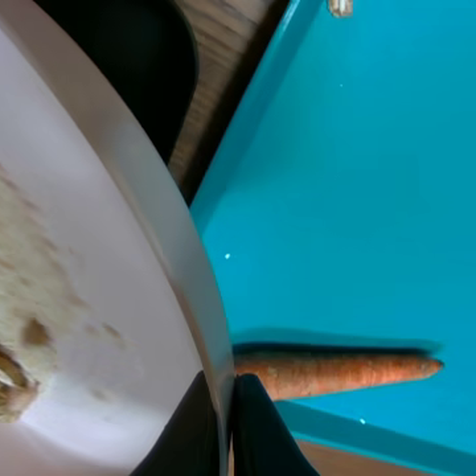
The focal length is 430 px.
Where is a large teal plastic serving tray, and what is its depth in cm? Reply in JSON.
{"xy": [421, 205], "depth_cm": 21.1}
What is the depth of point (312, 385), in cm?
24.6
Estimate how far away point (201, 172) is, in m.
0.200
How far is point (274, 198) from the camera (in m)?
0.207
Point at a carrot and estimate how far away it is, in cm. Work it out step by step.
Position in the image: (298, 376)
Endpoints: (339, 355), (339, 392)
Apparent size = 392 - 355 = 37 px
Real size ≈ 2.1 cm
Depth = focal length · real size / apparent size = 430 · 2.1 / 37 = 24.4 cm
